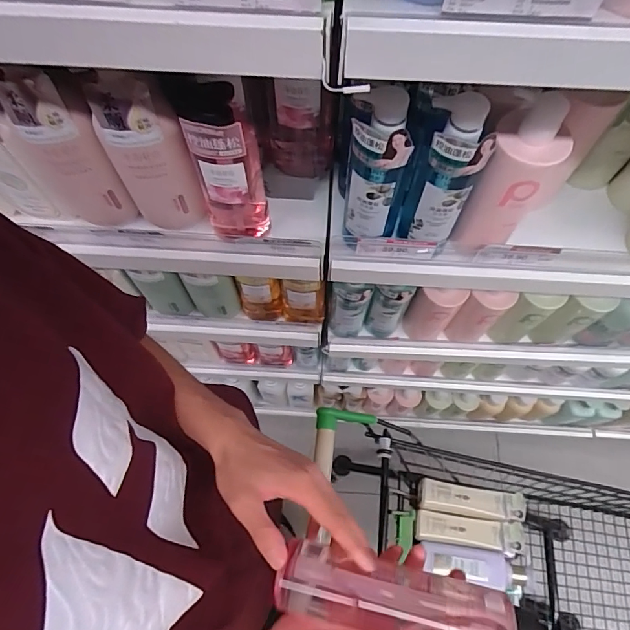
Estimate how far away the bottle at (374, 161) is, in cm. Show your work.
Edges: (386, 85), (373, 238)
Physical size ~ 17.3 cm
Size in pixels = sqrt((386 - 373)**2 + (238 - 85)**2) = 154 px
Focal length ~ 430 px
Distance from the camera = focal length * physical size / size in pixels = 430 * 17.3 / 154 = 48.3 cm
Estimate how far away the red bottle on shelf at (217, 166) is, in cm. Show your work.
Edges: (195, 78), (251, 237)
Physical size ~ 20.2 cm
Size in pixels = sqrt((251 - 195)**2 + (237 - 78)**2) = 169 px
Distance from the camera = focal length * physical size / size in pixels = 430 * 20.2 / 169 = 51.4 cm
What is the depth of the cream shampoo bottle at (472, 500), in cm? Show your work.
Edges: (418, 493), (526, 511)
Physical size ~ 24.6 cm
Size in pixels = sqrt((526 - 418)**2 + (511 - 493)**2) = 109 px
Distance from the camera = focal length * physical size / size in pixels = 430 * 24.6 / 109 = 97.0 cm
